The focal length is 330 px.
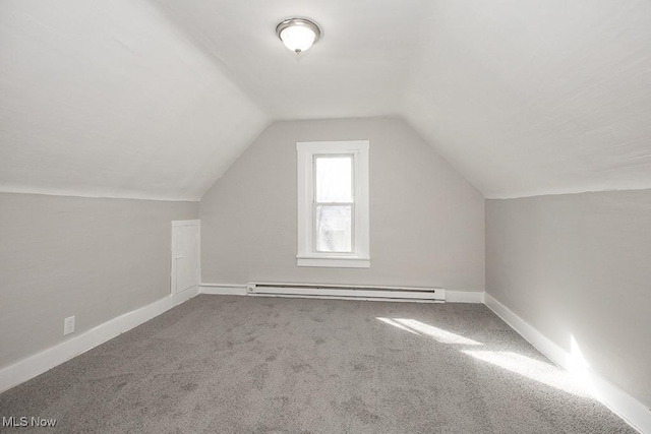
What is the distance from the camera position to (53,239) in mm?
2424

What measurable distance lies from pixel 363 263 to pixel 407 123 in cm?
187

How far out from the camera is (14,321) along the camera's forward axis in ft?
7.06

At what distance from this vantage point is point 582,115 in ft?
5.50

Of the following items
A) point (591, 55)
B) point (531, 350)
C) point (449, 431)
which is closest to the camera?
point (591, 55)

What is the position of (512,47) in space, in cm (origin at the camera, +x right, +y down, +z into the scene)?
(96, -87, 169)

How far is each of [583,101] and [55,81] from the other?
9.01 feet

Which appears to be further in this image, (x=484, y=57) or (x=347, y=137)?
(x=347, y=137)

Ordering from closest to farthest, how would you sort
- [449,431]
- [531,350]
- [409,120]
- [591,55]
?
[591,55], [449,431], [531,350], [409,120]

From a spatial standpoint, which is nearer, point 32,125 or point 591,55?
point 591,55

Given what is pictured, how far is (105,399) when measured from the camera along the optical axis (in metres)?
1.99

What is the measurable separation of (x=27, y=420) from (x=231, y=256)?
2769 millimetres

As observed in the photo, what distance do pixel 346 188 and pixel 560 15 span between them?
3192mm

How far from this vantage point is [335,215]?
14.6ft

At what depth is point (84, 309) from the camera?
2.70 m

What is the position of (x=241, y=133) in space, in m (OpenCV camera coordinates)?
(-1.02, -1.01, 4.00)

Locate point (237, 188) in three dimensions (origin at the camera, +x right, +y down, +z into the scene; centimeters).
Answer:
(-120, -39, 448)

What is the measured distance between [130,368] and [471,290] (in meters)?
3.65

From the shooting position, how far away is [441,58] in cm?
230

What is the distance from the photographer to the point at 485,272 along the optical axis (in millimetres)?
4039

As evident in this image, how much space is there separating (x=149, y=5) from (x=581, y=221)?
3029 mm

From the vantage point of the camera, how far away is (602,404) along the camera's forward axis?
198cm

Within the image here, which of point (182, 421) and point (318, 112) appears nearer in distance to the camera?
point (182, 421)
